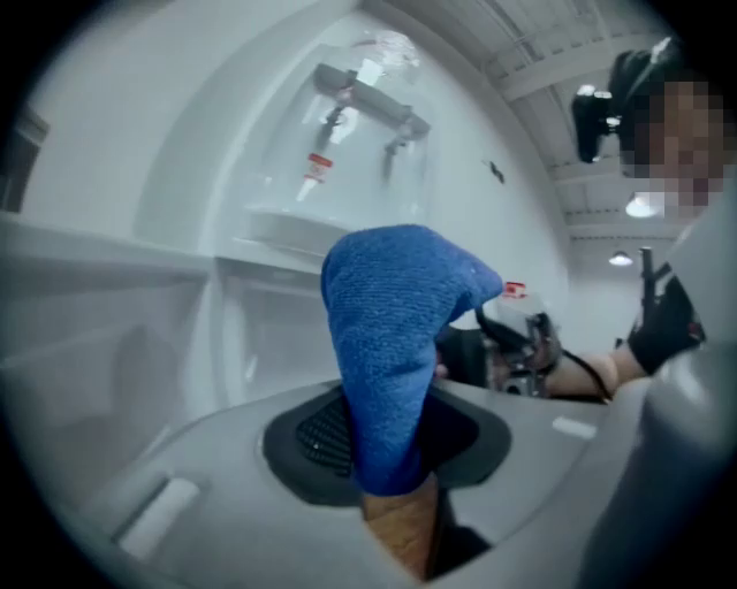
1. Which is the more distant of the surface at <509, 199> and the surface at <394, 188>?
surface at <509, 199>
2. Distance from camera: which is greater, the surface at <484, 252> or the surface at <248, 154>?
surface at <484, 252>
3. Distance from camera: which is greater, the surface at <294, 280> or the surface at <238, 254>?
surface at <294, 280>
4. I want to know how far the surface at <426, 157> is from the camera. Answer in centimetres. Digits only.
27.8
